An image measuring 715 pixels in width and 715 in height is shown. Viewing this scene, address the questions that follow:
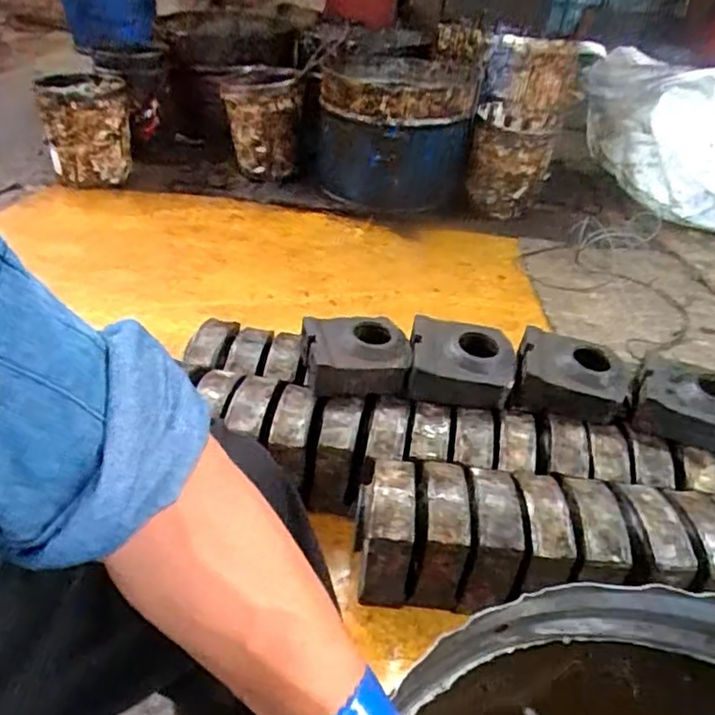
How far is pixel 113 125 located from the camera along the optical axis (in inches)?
94.47

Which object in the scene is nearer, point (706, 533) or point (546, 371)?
point (706, 533)

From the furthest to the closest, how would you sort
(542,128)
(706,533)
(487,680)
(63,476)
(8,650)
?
(542,128) > (706,533) > (487,680) > (8,650) > (63,476)

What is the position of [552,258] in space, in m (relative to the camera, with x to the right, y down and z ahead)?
(0.672, -0.341, 2.139)

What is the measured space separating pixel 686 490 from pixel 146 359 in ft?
3.189

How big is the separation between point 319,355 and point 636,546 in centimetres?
59.6

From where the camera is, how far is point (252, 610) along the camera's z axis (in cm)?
32.8

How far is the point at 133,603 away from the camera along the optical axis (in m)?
0.344

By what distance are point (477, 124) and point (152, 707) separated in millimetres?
1992

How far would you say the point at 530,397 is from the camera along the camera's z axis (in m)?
1.122

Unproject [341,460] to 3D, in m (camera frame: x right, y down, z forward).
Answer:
(-0.027, 0.173, 1.040)

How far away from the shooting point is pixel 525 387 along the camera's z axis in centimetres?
111.0

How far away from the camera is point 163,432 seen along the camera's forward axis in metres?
0.313

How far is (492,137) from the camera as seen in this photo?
7.240 ft

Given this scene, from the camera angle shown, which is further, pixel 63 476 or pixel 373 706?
pixel 373 706

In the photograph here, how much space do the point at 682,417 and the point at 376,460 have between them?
53.5 cm

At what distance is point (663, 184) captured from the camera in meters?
2.515

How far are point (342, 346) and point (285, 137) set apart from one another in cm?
158.4

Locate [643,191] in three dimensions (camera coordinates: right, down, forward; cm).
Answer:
(118.9, -68.9, 257.5)

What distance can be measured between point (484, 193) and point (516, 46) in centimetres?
51.8

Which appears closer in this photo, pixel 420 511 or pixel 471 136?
pixel 420 511

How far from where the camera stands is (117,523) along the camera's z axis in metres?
0.303

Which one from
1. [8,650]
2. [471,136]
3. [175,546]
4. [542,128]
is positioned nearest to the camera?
[175,546]
